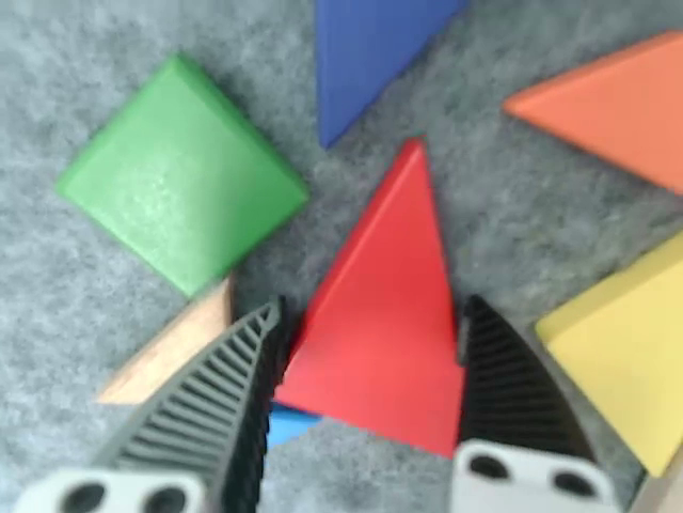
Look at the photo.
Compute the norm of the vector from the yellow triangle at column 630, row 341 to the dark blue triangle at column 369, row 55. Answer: 9.2 cm.
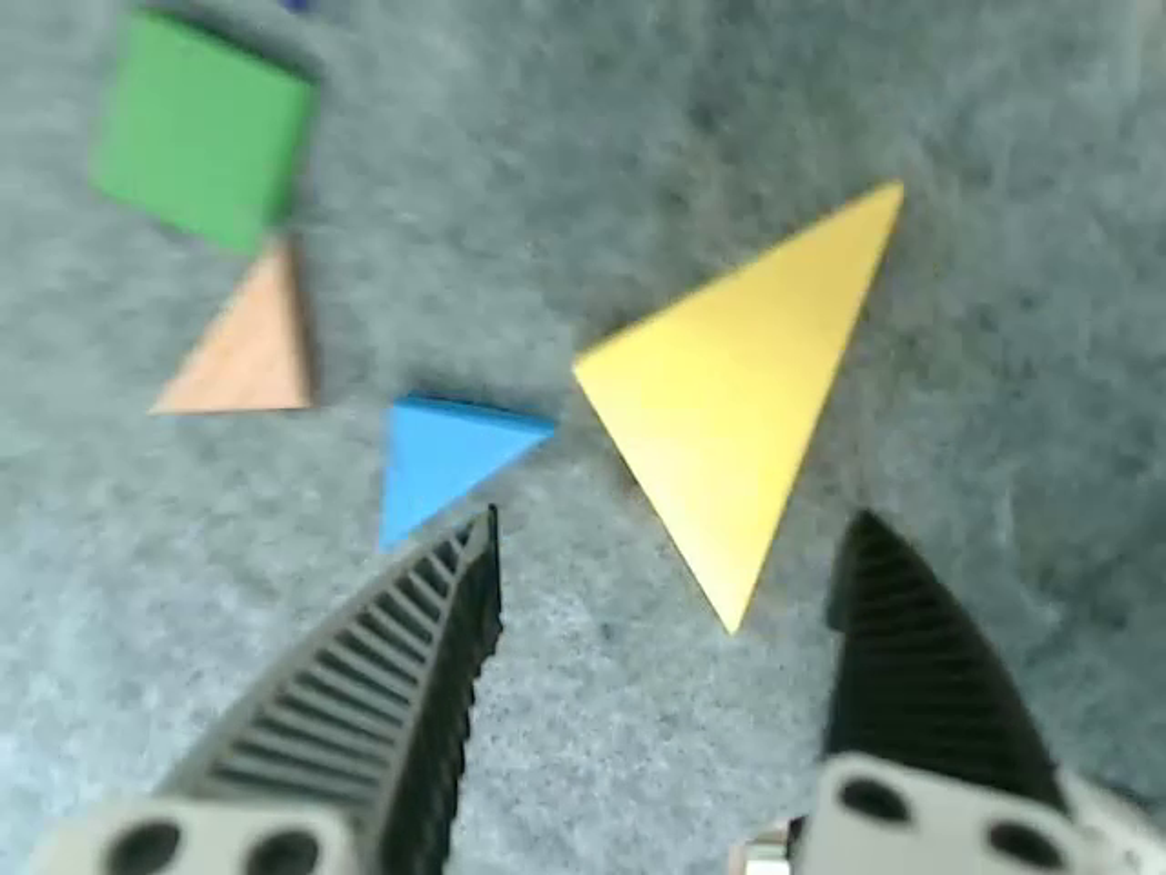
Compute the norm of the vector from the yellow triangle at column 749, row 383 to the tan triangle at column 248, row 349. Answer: 9.6 cm.
